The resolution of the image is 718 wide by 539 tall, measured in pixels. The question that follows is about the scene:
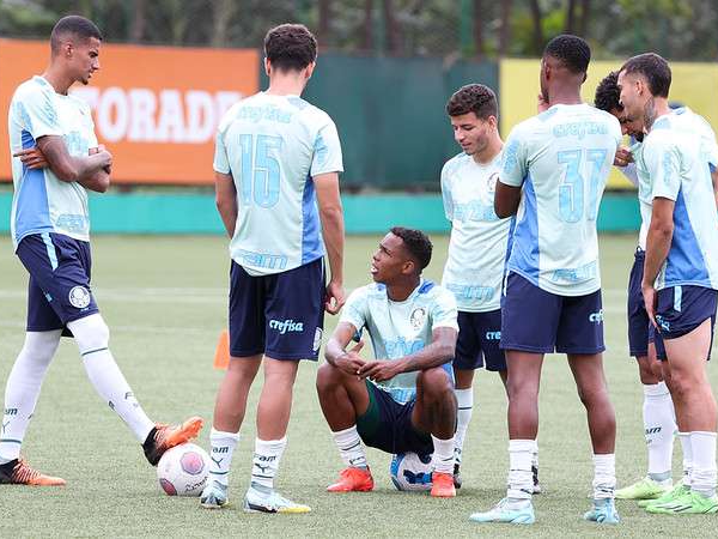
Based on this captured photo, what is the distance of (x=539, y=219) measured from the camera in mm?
14291

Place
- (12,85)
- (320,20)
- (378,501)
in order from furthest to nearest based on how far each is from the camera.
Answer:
(320,20) → (12,85) → (378,501)

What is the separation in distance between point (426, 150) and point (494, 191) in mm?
41697

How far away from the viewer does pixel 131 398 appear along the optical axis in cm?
1578

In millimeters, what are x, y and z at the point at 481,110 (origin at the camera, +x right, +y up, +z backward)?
(574, 741, -15848)

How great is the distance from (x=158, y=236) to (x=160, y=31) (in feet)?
49.6

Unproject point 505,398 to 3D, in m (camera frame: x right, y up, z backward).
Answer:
(0.98, -0.86, -22.60)

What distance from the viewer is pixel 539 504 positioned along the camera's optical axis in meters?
15.3

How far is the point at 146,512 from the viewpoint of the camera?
14586 millimetres

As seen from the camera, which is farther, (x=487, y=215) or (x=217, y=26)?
(x=217, y=26)

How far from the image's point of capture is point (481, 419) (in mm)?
20698

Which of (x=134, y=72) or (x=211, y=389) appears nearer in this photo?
(x=211, y=389)

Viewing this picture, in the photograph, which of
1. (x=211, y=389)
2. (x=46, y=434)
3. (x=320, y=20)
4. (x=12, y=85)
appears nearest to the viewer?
(x=46, y=434)

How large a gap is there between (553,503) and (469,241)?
5.73 ft

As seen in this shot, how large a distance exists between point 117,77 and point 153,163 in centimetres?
150

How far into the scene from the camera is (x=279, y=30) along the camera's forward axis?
14534 mm

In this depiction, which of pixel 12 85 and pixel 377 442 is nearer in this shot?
pixel 377 442

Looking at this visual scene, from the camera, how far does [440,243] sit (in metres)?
54.1

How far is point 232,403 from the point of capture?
1492 cm

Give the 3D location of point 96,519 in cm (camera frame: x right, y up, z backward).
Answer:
(-110, -104, -1418)

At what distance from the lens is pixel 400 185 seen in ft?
188

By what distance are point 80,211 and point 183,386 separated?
6942 mm

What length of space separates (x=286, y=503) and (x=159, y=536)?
1179 mm
